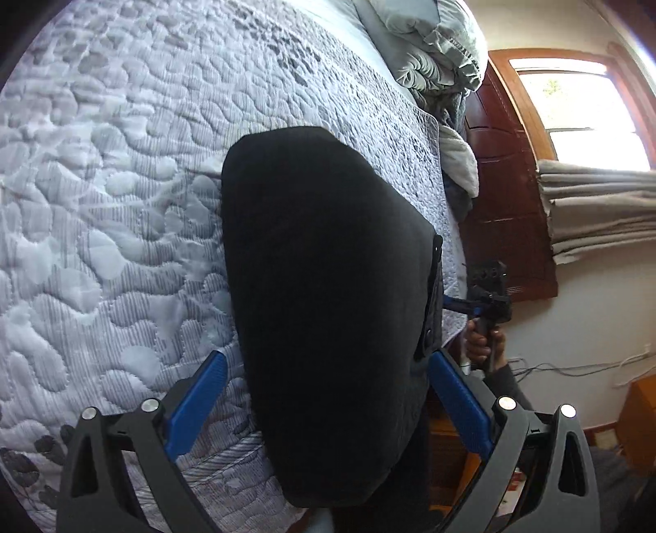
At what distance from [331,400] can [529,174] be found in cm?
152.2

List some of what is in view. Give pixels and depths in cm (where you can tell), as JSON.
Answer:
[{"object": "wooden headboard", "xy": [508, 197], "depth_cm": 103.2}, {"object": "quilted bed", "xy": [106, 212]}, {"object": "black pants", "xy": [328, 295], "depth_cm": 12.5}]

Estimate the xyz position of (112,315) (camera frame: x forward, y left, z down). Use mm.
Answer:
(85, 101, 18)

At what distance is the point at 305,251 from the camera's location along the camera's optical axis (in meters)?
0.12

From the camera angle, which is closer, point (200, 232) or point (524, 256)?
point (200, 232)

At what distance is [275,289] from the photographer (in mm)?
128

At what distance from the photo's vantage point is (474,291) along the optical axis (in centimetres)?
43.8

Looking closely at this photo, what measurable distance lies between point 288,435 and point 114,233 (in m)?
0.15

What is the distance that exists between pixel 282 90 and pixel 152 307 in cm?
24.0

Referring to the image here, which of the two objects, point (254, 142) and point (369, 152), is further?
point (369, 152)

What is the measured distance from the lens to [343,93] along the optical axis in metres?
0.35

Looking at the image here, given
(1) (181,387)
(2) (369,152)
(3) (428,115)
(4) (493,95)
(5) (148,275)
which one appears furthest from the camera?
(4) (493,95)

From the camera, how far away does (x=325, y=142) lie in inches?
4.80

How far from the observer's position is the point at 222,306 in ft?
0.46

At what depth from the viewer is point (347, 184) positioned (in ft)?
0.40

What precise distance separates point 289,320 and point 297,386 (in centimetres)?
3.9

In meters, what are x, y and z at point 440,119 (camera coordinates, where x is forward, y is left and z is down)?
(0.835, -0.484, -0.674)

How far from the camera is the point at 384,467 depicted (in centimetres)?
13.7
